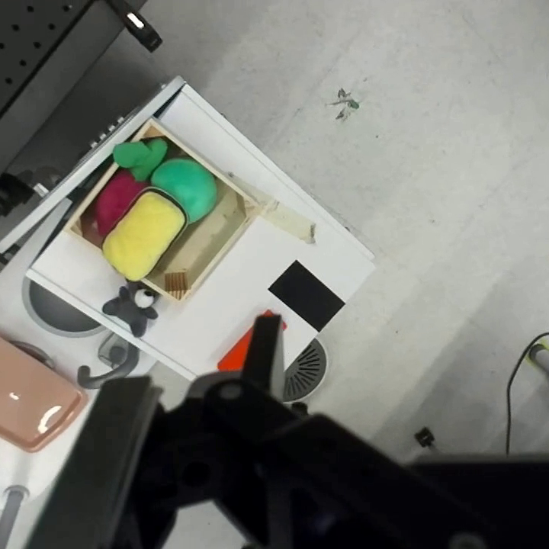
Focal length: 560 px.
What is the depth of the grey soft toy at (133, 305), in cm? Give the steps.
True size ≈ 4.4 cm
Edge pixels: (118, 294), (152, 319)
Size in pixels = √((152 - 118)² + (319 - 294)²) = 42 px
Distance from the camera = focal length × true size / size in pixels = 560 × 4.4 / 42 = 58.7 cm
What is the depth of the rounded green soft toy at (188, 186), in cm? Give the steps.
True size ≈ 6.1 cm
Edge pixels: (165, 161), (211, 210)
Size in pixels = √((211 - 165)² + (210 - 161)²) = 67 px
Distance from the camera = focal length × true size / size in pixels = 560 × 6.1 / 67 = 51.0 cm
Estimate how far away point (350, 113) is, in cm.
141.2
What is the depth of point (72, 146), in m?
1.24
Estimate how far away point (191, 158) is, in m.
0.54
